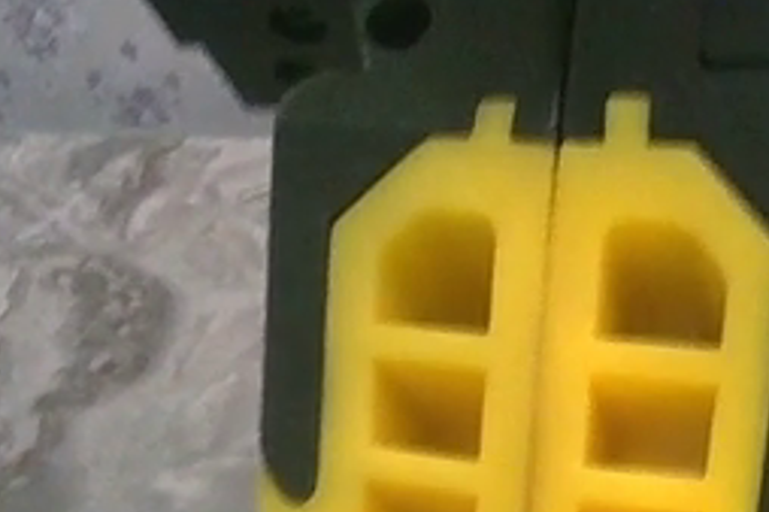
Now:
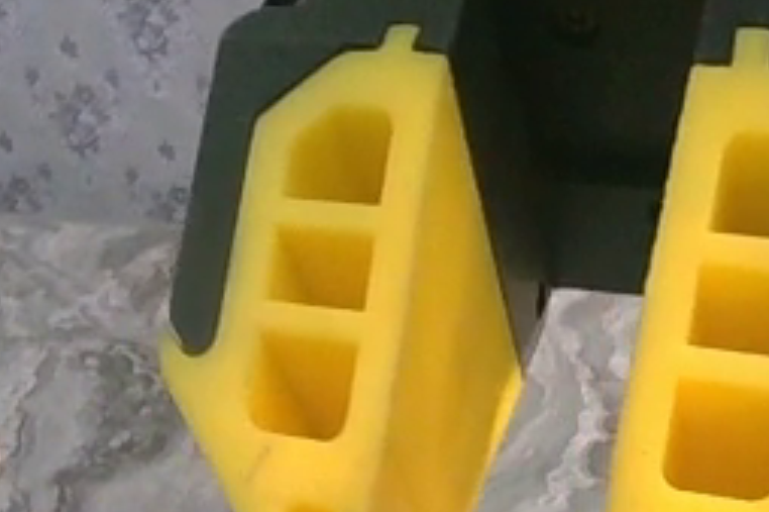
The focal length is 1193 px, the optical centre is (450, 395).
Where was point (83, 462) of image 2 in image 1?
[63, 386]
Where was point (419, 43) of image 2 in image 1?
moved
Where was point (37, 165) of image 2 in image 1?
out of view
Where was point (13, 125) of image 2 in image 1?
out of view
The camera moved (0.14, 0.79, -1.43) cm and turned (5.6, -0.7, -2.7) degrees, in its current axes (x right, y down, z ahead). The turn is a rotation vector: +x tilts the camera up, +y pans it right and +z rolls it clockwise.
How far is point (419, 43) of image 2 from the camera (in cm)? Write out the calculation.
Match in image 1: it moved, so can't triangulate
Depth by eye ≈ 12.1 cm
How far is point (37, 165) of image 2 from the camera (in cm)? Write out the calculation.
Match in image 1: out of view, so can't triangulate
Depth by eye ≈ 79.6 cm
